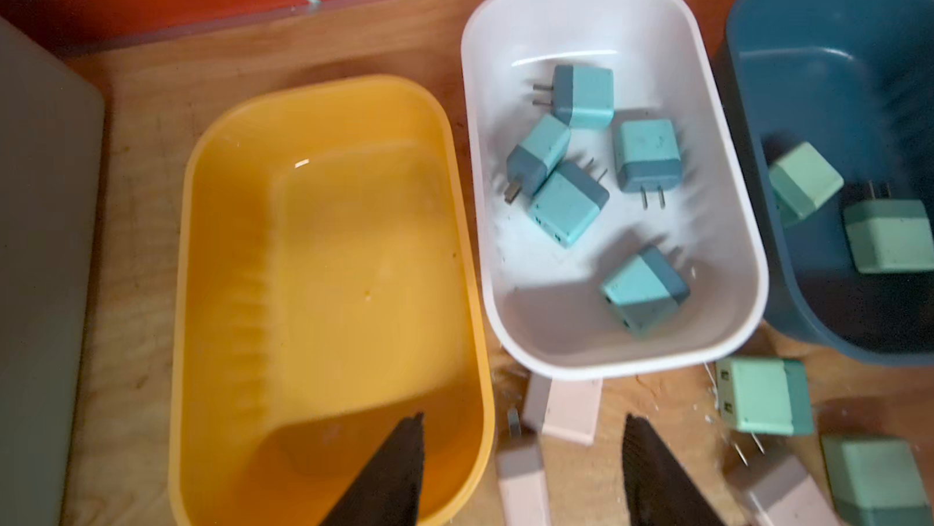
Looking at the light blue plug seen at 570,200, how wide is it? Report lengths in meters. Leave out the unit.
0.040
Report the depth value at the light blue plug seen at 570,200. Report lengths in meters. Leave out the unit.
0.269
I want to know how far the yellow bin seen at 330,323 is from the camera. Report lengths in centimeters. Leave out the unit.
27.5
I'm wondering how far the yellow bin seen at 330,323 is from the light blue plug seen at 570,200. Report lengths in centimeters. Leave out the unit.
18.7
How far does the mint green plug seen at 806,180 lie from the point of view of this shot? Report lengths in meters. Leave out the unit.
0.273
